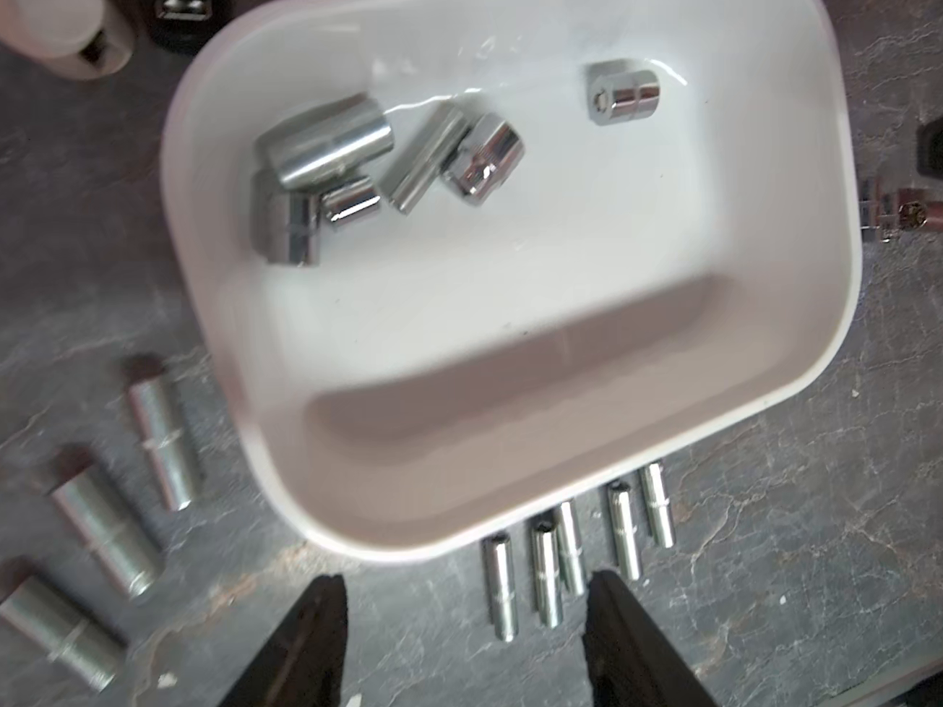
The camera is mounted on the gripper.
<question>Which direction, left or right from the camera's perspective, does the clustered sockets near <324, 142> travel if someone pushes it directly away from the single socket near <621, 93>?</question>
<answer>left</answer>
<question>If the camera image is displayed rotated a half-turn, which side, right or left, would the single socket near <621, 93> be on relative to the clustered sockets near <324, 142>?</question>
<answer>left</answer>
